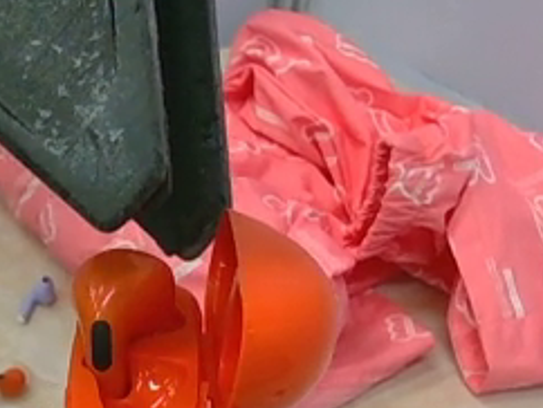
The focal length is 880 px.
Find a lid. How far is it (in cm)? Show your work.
Position in the image: (272, 306)
Endpoints: (207, 320), (337, 320)
Size in the image = 337 - 207 = 130 px
Actual size ≈ 1.9 cm
Depth = focal length * actual size / size in the image = 880 * 1.9 / 130 = 12.9 cm
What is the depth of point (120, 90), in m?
0.11
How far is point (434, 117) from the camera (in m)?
0.53
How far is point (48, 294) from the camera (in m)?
0.51
